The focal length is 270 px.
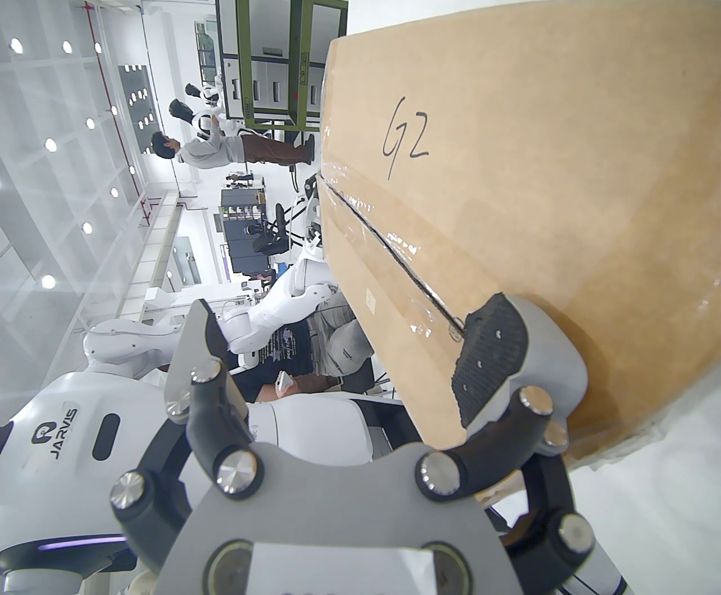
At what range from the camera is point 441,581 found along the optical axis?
0.141 feet

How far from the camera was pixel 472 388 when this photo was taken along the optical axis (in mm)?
84

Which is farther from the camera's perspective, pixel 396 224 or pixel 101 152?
pixel 101 152

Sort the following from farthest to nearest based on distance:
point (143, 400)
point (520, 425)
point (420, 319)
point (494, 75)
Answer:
point (143, 400) > point (420, 319) > point (494, 75) > point (520, 425)

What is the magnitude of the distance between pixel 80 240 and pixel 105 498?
18.028ft

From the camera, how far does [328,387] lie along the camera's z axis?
1395mm

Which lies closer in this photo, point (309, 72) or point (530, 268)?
point (530, 268)

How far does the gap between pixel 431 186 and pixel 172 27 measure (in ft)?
22.800

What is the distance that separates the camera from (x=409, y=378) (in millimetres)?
191

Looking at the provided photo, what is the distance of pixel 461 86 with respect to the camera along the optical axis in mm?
98

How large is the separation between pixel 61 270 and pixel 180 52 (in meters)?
4.270

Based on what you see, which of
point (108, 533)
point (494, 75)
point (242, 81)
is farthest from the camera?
point (242, 81)

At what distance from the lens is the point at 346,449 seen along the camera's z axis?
0.518 m

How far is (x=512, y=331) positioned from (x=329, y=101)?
254 mm

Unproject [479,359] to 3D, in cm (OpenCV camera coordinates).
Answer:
(4.2, 2.3, 8.5)

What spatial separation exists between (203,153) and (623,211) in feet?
11.107

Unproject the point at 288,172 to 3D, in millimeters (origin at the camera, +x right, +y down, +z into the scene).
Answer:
(-894, -1676, 3834)

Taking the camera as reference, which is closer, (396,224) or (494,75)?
(494,75)

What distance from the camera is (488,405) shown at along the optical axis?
0.246 feet

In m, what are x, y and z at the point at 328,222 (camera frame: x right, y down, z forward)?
(-0.025, -0.075, 0.304)

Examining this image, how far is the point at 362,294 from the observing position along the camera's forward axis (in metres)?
0.249

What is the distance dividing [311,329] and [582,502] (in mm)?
1071

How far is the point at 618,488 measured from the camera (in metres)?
0.207
